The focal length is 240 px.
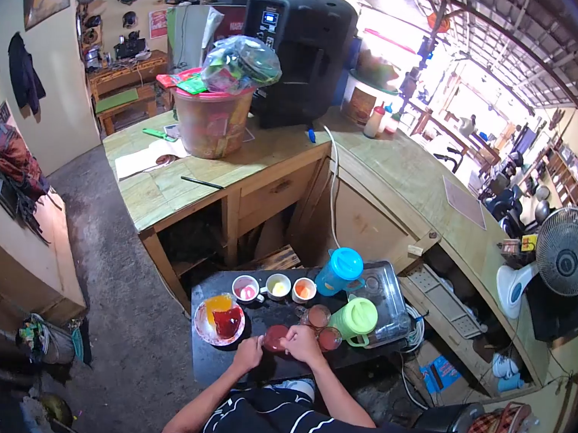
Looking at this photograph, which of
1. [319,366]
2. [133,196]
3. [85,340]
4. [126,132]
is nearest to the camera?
[319,366]

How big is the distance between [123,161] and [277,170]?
529 millimetres

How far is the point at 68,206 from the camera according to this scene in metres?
1.372

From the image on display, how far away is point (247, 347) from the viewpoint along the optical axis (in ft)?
1.814

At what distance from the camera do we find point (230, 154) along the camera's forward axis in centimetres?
72.0

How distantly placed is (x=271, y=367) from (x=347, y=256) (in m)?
0.436

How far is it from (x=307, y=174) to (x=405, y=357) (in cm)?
131.1

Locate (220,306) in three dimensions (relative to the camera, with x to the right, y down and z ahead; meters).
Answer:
(-0.211, 0.279, 0.668)

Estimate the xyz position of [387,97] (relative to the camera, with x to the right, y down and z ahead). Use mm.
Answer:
(443, -526, 873)

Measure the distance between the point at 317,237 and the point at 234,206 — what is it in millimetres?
537

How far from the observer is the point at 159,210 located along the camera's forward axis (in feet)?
1.803

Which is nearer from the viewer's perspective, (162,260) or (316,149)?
(162,260)

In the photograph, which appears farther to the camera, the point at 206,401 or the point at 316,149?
the point at 316,149

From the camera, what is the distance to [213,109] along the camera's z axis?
1.784 ft

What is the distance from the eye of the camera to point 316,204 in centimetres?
109.4

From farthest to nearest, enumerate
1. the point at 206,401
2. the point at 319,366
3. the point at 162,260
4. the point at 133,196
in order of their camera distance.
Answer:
the point at 162,260 → the point at 133,196 → the point at 319,366 → the point at 206,401

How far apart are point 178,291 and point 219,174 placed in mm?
562

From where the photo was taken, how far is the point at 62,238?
1083 millimetres

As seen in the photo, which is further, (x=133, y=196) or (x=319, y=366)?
(x=133, y=196)

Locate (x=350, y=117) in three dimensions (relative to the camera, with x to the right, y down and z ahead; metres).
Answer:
(0.290, -0.465, 1.004)

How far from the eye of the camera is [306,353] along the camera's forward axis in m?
0.477

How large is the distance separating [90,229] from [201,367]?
1.531 m

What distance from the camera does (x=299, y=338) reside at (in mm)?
526
